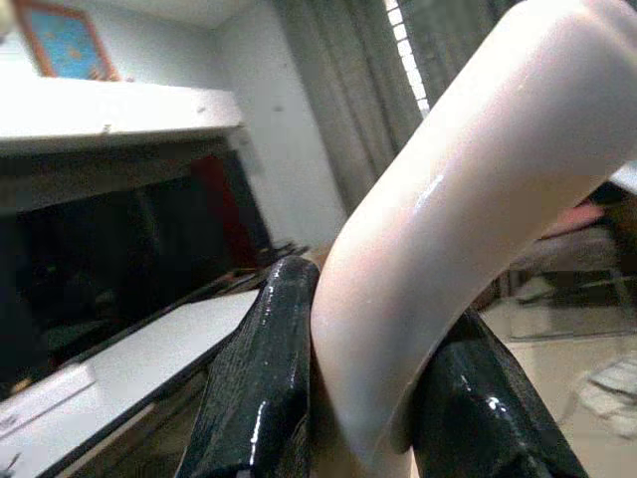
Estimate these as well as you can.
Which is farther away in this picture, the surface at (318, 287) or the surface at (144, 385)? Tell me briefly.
The surface at (144, 385) is more distant.

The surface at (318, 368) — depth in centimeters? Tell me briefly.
Estimated at 6.5 cm.

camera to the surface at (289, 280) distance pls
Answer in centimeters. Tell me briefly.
Looks like 7.2 cm.

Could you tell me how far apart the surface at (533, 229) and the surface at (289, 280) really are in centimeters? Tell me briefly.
Around 4.0 cm.

